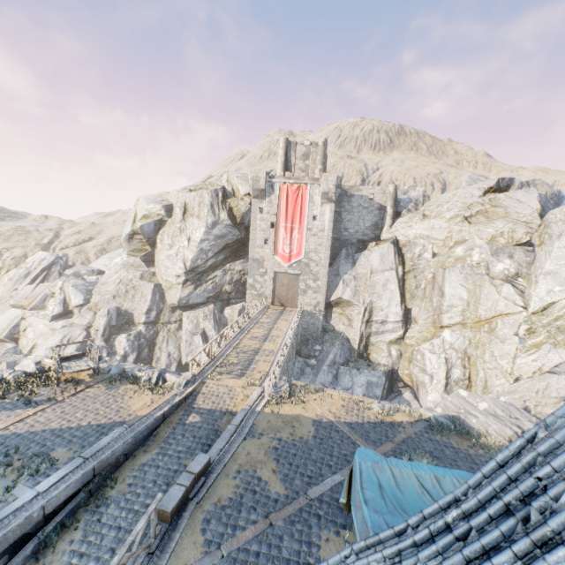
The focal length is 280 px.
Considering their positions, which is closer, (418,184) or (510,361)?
(510,361)

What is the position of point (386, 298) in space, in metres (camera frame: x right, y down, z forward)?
(10.51, 1.65, 28.62)

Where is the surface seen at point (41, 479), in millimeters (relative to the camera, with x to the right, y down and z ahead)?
(-7252, 5948, 8516)

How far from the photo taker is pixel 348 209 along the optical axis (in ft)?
107

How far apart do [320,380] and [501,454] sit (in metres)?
25.6

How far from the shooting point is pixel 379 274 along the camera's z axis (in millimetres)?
29766

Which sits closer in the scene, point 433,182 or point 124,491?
point 124,491

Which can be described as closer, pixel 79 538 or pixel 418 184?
pixel 79 538

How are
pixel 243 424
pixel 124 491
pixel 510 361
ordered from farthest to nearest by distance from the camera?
pixel 510 361
pixel 243 424
pixel 124 491

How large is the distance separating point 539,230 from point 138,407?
3025 centimetres

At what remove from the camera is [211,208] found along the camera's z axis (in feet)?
108

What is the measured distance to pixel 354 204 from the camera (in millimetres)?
32500

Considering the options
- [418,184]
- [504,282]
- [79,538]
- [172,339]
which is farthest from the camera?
[418,184]

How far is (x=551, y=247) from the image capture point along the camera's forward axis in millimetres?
19672

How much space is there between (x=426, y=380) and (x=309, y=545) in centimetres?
1843

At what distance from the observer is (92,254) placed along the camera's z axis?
51.6m

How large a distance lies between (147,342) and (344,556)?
32.9 metres

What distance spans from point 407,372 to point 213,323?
20.7 metres

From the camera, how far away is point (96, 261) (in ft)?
152

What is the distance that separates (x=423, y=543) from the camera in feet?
9.75

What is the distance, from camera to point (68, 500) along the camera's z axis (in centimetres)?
868

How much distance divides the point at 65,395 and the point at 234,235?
77.2 feet

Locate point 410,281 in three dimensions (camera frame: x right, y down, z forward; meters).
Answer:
(12.88, -0.13, 28.53)
